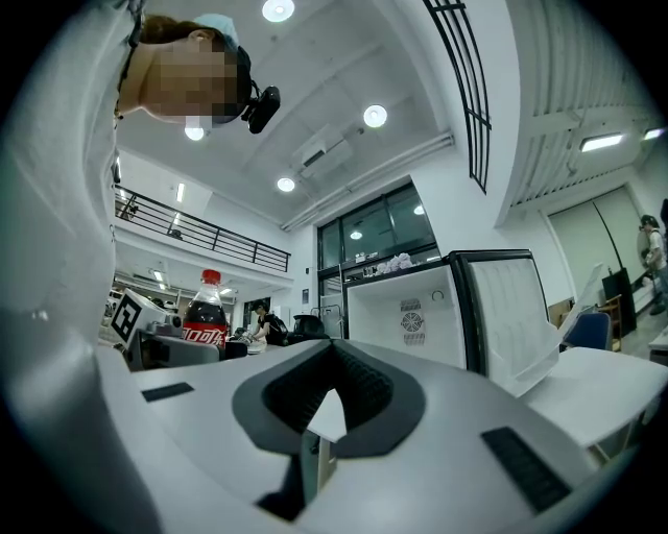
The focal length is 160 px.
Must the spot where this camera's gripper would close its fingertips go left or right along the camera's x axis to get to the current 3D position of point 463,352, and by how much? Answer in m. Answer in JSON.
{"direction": "right", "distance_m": 0.355}

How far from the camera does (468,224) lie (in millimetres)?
2203

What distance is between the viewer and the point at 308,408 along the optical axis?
0.075 m

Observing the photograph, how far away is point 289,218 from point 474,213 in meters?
5.096

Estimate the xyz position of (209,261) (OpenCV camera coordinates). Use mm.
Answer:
(-3174, -55, 3363)

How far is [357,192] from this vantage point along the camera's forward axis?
4153mm

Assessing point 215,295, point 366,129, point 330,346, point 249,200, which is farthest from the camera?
point 249,200

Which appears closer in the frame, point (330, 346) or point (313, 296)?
point (330, 346)

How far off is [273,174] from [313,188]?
1.162 m

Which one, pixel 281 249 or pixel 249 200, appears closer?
pixel 249 200

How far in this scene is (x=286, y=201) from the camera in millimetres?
4601

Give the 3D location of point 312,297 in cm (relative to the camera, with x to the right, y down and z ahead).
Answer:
(-62.7, 95.8, 430.3)

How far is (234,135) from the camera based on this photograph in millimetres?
2554

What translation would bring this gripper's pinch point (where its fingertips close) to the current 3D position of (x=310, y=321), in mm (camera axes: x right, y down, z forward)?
(-191, 418, 1113)

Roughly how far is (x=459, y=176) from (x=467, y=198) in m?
0.551

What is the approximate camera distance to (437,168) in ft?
9.026

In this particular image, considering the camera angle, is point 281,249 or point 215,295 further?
point 281,249

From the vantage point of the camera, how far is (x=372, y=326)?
27.30 inches

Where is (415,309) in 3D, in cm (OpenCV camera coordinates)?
(35.0, 19.9, 62.6)

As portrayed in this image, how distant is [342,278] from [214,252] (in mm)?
3436

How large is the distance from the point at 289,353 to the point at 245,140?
4.355 metres

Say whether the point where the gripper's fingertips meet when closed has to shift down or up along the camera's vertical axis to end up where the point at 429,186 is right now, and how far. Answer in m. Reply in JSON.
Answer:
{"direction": "up", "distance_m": 1.686}

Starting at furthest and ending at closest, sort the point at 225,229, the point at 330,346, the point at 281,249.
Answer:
the point at 281,249 > the point at 225,229 > the point at 330,346

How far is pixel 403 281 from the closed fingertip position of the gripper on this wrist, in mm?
490

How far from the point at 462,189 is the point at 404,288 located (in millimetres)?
3124

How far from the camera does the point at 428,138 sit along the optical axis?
275.2cm

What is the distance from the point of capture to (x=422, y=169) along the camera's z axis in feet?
9.889
